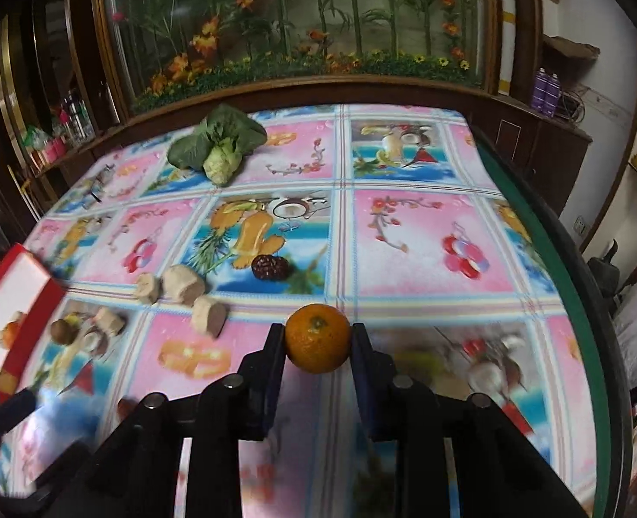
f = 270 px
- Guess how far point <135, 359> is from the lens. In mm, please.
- 140mm
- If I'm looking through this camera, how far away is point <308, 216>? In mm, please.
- 227mm
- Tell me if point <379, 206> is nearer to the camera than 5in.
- No
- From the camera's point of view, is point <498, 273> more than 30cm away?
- No
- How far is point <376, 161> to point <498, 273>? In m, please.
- 0.186m
